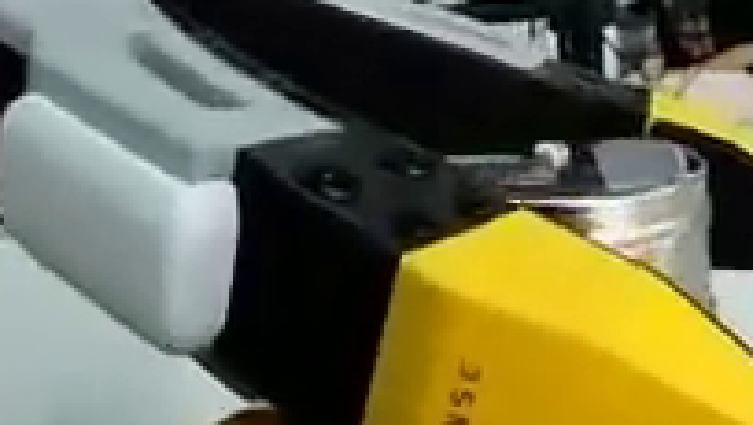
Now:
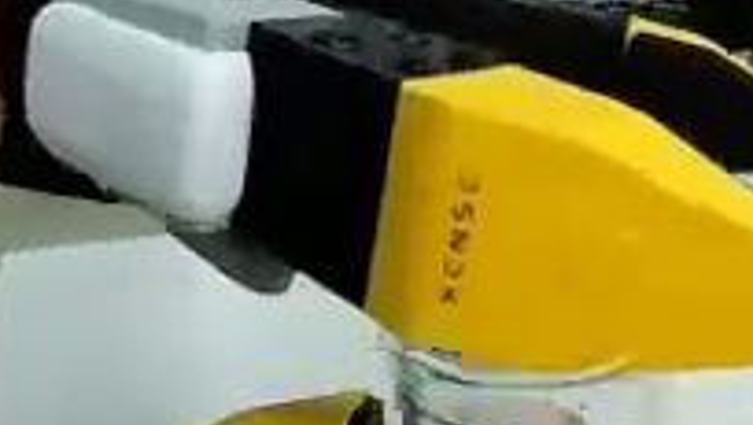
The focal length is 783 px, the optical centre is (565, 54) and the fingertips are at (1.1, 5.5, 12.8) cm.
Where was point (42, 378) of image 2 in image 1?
[33, 367]
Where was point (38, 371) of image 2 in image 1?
[28, 360]
